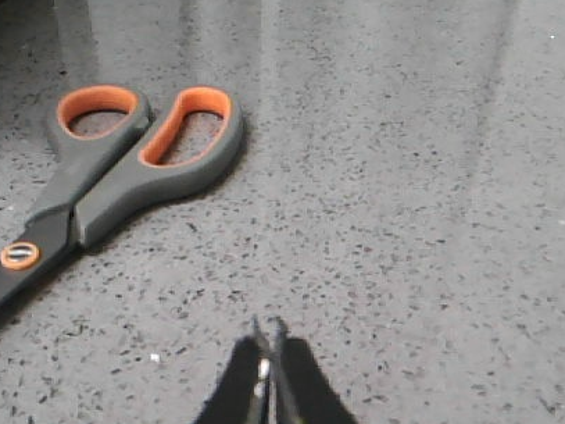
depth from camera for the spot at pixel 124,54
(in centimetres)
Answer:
32.9 centimetres.
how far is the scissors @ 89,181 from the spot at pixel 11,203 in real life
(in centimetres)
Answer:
2.9 centimetres.
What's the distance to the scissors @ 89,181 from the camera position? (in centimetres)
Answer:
22.5 centimetres.
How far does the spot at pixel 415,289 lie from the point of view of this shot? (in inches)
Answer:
8.0 inches.
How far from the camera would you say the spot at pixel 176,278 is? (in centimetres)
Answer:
20.3 centimetres.
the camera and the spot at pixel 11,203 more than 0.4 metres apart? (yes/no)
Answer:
No.
